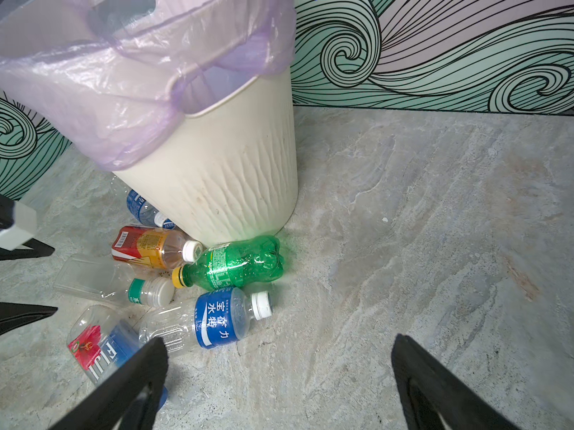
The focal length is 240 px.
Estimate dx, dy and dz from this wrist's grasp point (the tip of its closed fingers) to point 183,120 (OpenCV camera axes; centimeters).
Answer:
(-7.4, -11.6, 8.4)

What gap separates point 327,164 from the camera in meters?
0.460

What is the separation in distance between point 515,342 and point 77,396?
0.553 meters

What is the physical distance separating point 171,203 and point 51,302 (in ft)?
1.117

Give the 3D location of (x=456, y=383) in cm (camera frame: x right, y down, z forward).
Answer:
(4.8, 4.5, 7.2)

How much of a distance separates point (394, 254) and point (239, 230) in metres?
0.225

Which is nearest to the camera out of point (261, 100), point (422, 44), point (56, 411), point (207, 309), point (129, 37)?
point (129, 37)

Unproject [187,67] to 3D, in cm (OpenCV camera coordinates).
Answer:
(-6.4, -9.0, 15.3)

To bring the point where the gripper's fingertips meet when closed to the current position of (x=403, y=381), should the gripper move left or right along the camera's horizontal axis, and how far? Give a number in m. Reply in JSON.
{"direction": "right", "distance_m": 0.046}

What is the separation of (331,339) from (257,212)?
0.179m

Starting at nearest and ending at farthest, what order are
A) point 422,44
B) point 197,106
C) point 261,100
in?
point 197,106
point 261,100
point 422,44

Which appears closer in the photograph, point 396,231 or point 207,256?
point 207,256

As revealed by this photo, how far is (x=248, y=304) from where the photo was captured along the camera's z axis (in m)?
0.304

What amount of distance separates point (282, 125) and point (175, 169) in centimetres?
12.2

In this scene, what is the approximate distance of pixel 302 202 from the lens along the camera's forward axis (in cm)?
42.5

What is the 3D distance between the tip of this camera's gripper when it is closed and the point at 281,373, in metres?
0.248

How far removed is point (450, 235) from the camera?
359 millimetres

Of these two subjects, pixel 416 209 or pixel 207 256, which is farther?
pixel 416 209

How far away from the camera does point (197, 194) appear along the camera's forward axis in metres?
0.253

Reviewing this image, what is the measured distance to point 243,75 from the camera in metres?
0.190

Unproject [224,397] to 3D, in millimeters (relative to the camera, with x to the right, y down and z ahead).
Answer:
(-78, 211, 298)

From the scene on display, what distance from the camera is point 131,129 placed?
164 mm

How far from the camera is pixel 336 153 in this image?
1.544 ft

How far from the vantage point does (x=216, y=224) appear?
311 mm

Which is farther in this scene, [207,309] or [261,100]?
[207,309]

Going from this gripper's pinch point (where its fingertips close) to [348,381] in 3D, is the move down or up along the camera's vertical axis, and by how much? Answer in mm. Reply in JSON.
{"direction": "down", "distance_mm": 134}

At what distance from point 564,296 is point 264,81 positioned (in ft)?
1.355
